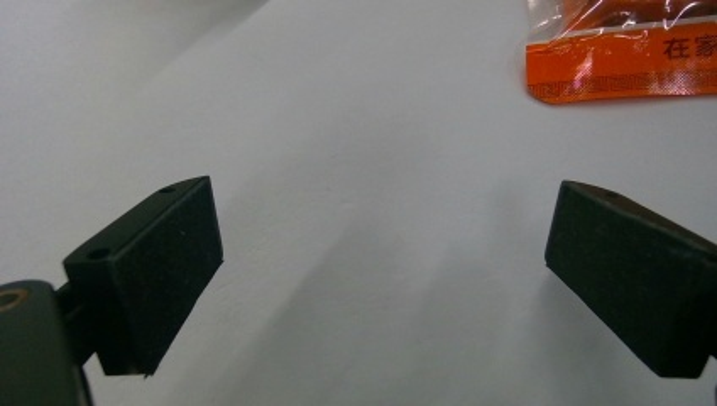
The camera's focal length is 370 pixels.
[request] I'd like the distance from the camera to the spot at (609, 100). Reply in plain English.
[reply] Seen from the camera, the spot at (609, 100) lies at a depth of 13.8 centimeters.
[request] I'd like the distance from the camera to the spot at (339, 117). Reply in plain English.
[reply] Seen from the camera, the spot at (339, 117) lies at a depth of 16.0 centimeters.
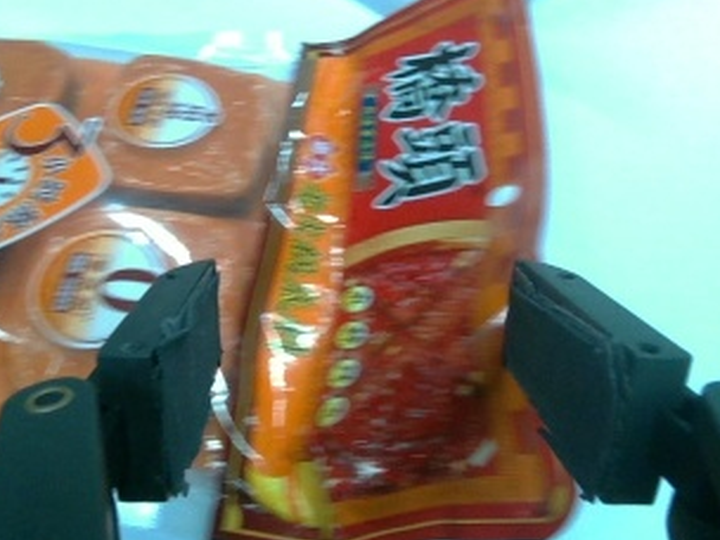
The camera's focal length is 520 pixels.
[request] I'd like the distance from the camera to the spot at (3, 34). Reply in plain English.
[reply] Seen from the camera, the spot at (3, 34) lies at a depth of 21.4 centimeters.
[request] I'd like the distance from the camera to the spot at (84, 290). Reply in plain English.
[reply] Seen from the camera, the spot at (84, 290) lies at a depth of 13.4 centimeters.
